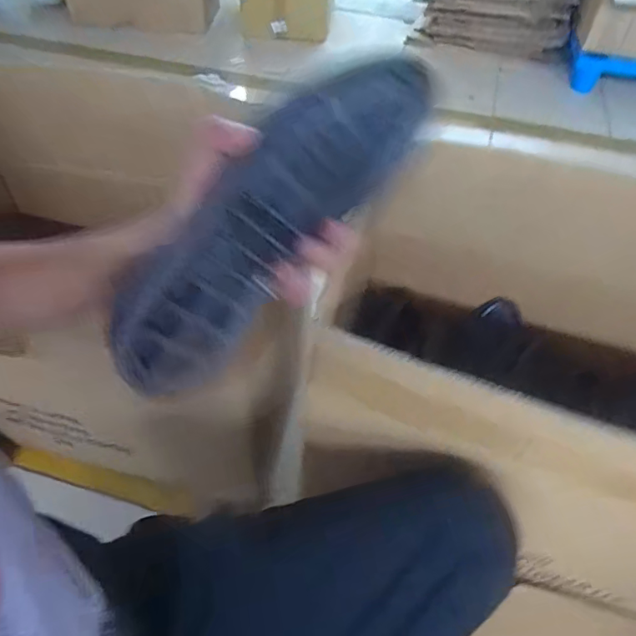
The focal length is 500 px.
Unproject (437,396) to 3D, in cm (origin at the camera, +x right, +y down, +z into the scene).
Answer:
(10.3, 6.7, 43.1)

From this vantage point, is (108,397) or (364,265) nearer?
(108,397)

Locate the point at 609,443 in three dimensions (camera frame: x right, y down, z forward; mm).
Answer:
(237, 102, 406)

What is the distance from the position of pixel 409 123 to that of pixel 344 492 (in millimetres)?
331

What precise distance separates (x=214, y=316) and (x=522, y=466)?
0.33 metres

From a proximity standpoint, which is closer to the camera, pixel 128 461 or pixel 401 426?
pixel 401 426

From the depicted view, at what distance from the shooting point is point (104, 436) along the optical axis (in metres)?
0.71

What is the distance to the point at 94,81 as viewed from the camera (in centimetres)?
80.2

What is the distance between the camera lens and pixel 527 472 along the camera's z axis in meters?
0.47

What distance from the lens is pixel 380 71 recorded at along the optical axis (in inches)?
11.59

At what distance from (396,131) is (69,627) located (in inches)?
13.35

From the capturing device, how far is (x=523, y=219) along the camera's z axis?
29.15 inches

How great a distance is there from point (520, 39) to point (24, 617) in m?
2.43

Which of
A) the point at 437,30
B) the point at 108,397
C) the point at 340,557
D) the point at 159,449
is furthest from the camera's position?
the point at 437,30

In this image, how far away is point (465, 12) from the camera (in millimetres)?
2113

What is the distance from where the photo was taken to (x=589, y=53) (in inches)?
76.38

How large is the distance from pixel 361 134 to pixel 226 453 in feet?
1.77

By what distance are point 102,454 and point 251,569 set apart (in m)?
0.43

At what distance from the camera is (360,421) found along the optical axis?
1.733ft

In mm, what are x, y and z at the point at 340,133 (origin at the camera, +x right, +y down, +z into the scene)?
(14, -116, 315)

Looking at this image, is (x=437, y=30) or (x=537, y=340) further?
(x=437, y=30)

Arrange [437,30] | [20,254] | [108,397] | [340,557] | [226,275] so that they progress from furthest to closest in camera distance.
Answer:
1. [437,30]
2. [108,397]
3. [340,557]
4. [20,254]
5. [226,275]

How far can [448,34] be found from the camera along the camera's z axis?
7.077 feet
